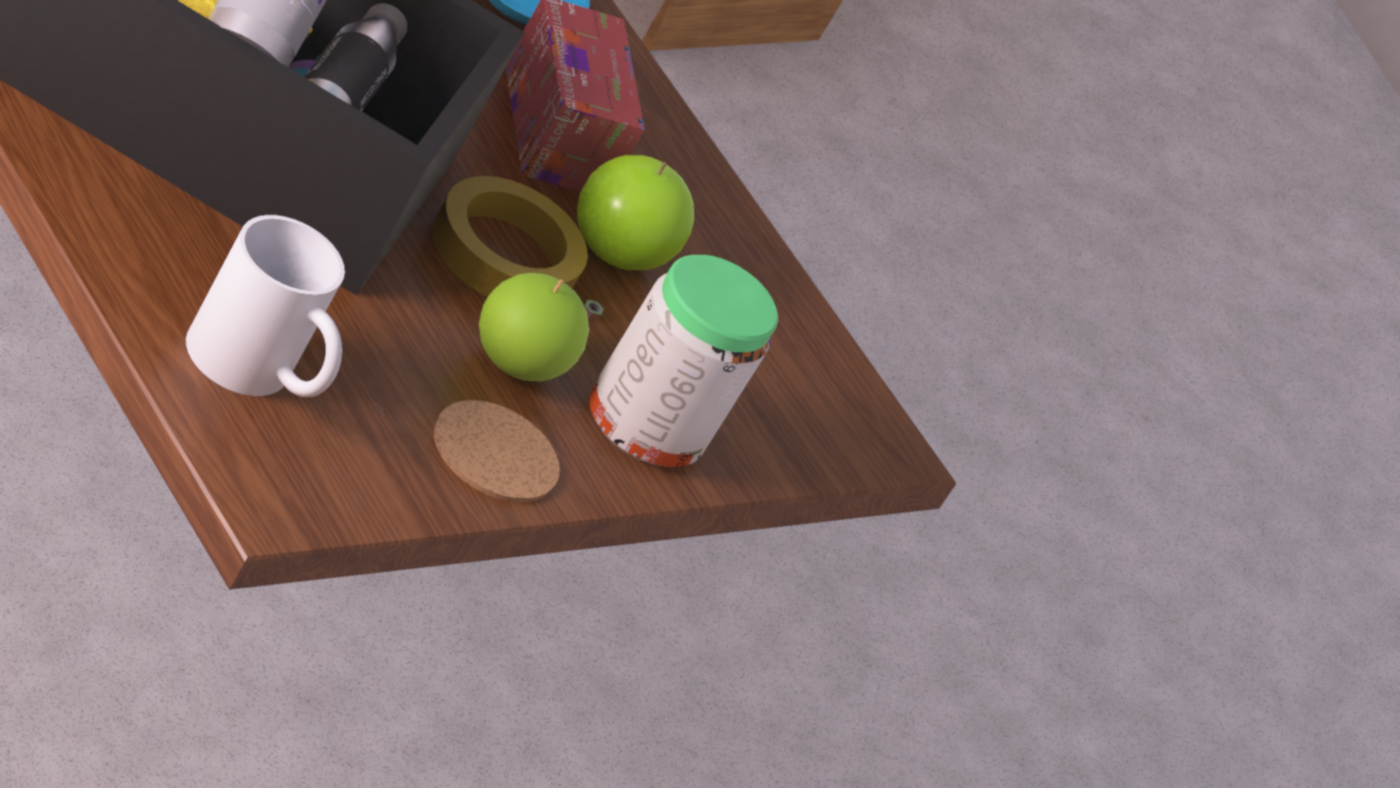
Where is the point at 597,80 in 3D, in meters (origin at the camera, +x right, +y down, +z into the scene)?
(-0.073, -0.222, 3.260)

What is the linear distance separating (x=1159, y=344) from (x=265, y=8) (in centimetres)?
223.5

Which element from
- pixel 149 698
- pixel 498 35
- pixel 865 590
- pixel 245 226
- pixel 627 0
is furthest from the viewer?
pixel 627 0

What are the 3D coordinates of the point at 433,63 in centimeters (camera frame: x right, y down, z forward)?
(-18.5, -22.9, 318.5)

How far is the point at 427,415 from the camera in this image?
3.015 metres

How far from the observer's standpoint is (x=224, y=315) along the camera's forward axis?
2.918 metres

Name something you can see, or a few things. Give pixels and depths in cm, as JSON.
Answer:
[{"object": "box", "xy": [572, 94], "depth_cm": 323.3}, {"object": "jar", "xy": [684, 361], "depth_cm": 302.3}]

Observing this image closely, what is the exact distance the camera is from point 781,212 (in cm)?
494.5

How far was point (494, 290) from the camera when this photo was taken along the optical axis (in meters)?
3.070

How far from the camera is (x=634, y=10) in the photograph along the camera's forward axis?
16.739ft

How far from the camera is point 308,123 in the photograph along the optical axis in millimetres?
3014

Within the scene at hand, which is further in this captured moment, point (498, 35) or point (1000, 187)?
point (1000, 187)

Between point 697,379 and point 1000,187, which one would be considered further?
point 1000,187

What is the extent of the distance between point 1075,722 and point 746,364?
1574 millimetres

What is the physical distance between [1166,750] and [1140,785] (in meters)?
0.074

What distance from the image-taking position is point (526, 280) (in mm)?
3061

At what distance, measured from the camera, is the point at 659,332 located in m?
3.026

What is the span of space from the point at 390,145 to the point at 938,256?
2.069 metres
